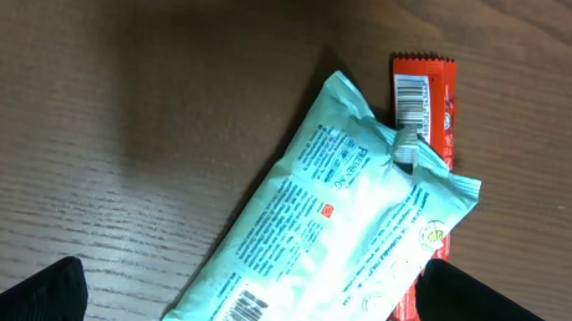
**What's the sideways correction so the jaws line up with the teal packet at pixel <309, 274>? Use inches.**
right by 1.0

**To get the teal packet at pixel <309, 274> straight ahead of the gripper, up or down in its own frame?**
down

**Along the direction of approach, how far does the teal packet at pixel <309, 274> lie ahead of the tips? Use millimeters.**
53

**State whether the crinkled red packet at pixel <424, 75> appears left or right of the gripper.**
right

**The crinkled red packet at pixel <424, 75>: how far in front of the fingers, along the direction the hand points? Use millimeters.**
107

